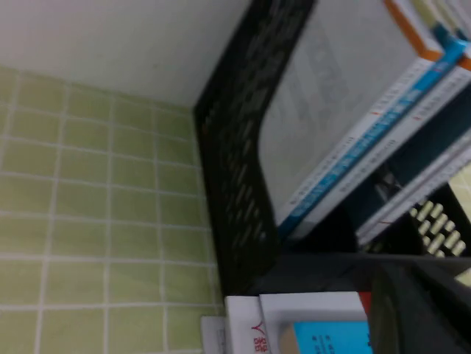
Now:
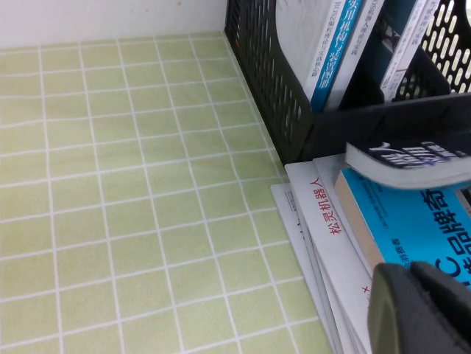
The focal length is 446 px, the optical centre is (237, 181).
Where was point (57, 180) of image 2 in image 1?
out of view
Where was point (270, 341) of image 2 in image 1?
out of view
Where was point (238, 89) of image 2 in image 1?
[193, 181]
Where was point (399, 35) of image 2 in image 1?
[400, 186]
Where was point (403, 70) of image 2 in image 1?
[386, 223]
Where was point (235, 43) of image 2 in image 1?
[201, 127]
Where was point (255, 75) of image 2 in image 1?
[217, 172]
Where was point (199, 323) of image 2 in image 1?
out of view
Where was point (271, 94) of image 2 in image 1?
[231, 202]
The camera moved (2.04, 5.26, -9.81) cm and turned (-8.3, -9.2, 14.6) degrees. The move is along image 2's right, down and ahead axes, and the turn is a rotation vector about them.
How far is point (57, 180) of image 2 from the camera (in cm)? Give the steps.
In image 1: out of view, so can't triangulate
Estimated depth ≈ 47.7 cm
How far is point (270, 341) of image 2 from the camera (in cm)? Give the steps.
In image 1: out of view, so can't triangulate
Estimated depth ≈ 40.7 cm
